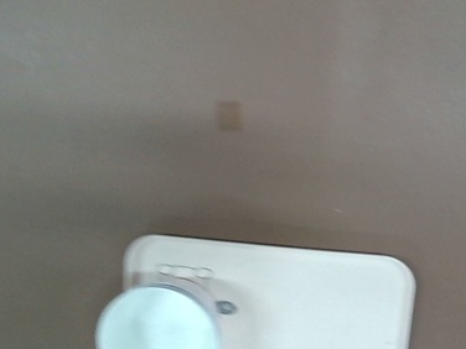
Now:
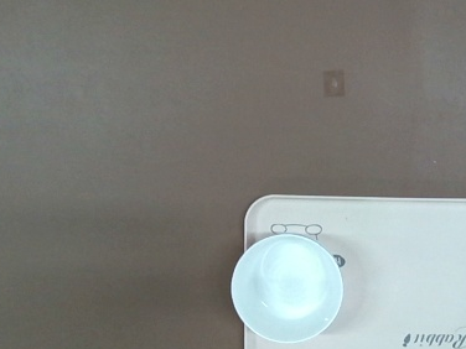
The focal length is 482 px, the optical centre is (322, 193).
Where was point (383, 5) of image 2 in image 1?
[288, 29]
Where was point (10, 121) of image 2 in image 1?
out of view
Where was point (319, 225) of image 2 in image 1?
[209, 269]
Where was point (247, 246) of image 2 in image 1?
[125, 288]
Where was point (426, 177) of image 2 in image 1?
[329, 226]
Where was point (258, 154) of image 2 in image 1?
[143, 188]
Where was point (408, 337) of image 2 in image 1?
out of view
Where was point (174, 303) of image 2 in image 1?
[53, 338]
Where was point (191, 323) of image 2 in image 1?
out of view
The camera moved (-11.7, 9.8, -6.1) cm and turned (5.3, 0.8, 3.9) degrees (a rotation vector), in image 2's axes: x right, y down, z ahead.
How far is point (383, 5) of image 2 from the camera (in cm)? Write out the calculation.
Match in image 1: (288, 29)
Lens distortion: small
With the camera's turn undone = (288, 29) rotated by (-5.3, -0.8, -3.9) degrees = (273, 80)
Disparity in x = 273 - 383 = -110 px
Pixels from centre = 273 - 322 = -49 px
Depth = (focal length * move right - pixels from centre * move ahead) / disparity = (482 * (-11.7) - (-49) * (-6.1)) / (-110) = (-5639.4 - 298.9) / (-110) = -5938.3 / (-110) = 54.0 cm
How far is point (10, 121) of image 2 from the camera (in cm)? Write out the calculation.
Match in image 1: out of view, so can't triangulate
Estimated depth: about 55.1 cm
